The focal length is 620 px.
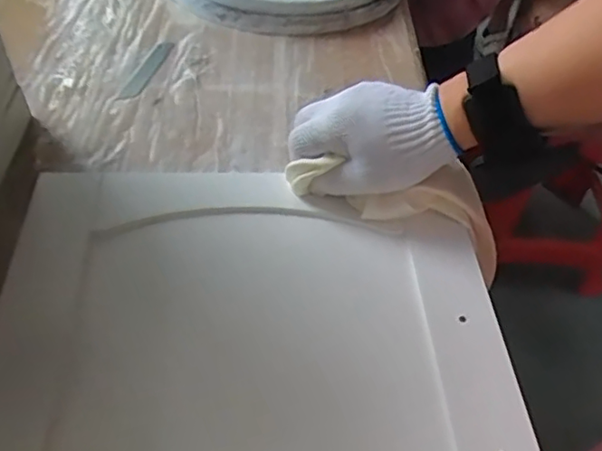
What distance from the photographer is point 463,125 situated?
1.390 ft

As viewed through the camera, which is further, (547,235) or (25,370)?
(547,235)

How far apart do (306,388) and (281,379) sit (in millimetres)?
20

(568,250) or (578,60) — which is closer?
(578,60)

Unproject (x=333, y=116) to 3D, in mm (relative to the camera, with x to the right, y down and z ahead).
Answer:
(24, -80, 452)

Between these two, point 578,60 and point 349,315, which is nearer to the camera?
point 578,60

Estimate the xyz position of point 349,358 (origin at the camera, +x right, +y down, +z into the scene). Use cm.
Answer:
(3.6, 9.8, 45.6)

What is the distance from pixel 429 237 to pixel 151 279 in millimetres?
215

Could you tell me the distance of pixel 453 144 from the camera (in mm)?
433

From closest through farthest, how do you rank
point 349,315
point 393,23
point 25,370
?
point 25,370 → point 349,315 → point 393,23

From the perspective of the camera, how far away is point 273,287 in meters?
0.481

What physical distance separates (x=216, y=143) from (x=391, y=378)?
0.840ft

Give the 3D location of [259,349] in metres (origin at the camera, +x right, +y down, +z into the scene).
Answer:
(-0.031, 0.093, 0.464)

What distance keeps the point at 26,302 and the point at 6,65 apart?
21.1 cm

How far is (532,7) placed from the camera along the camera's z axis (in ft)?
3.948

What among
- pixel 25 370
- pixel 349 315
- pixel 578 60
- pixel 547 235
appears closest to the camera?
pixel 578 60

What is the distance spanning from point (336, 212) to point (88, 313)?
0.203 meters

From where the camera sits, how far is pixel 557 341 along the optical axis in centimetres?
134.2

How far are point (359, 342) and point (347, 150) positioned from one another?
143mm

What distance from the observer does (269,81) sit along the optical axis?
62.1 centimetres

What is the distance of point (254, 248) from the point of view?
19.08 inches

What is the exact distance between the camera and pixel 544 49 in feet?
1.300

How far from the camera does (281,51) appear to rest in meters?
0.663
